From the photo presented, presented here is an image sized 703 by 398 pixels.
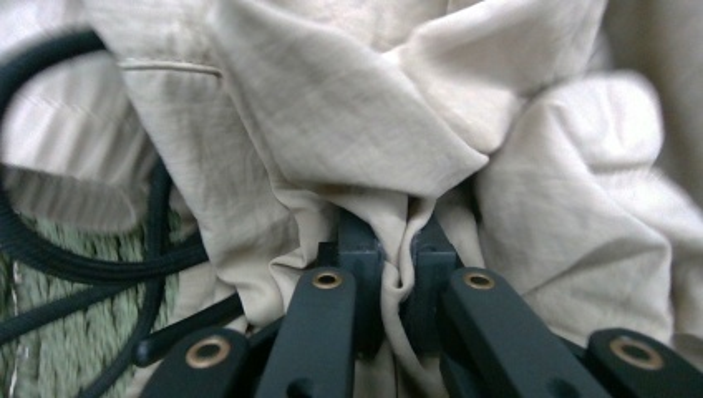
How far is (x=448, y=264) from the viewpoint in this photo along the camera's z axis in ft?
0.25

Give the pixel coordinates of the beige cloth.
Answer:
(373, 125)

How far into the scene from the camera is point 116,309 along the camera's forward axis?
15.3 centimetres

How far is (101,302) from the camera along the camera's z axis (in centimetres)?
15.3

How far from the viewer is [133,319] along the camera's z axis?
0.496 ft

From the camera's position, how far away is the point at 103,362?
14.7 centimetres

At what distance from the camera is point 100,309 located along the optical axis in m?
0.15
